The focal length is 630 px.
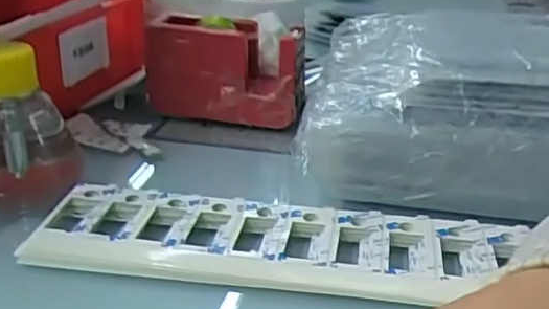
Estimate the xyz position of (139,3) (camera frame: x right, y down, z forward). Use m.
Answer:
(-0.137, -0.153, 0.633)

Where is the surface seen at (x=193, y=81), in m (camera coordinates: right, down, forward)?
(-0.067, -0.061, 0.523)

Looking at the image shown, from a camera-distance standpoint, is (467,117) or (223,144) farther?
(223,144)

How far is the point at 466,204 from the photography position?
39.2 cm

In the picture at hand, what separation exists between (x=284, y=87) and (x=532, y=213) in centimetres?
20.9

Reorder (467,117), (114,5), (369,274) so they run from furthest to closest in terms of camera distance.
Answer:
(114,5)
(467,117)
(369,274)

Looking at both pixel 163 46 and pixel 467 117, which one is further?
pixel 163 46

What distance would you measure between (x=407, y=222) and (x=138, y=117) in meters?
0.266

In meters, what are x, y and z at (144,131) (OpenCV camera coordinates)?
(-0.106, -0.019, 0.508)

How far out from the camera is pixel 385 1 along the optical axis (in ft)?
4.196

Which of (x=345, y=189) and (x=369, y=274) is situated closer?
(x=369, y=274)

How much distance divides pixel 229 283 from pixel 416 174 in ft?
0.448

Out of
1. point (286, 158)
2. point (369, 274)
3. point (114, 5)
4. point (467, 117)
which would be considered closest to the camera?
point (369, 274)

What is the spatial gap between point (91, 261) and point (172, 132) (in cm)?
18.7

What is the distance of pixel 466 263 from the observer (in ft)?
1.154

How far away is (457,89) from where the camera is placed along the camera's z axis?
374mm

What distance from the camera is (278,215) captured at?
15.14 inches

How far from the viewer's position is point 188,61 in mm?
520

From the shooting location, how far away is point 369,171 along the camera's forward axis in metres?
0.396

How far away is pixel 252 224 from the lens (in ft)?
1.256

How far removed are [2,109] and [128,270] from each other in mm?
142

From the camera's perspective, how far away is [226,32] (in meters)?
0.506

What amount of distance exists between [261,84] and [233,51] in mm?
50
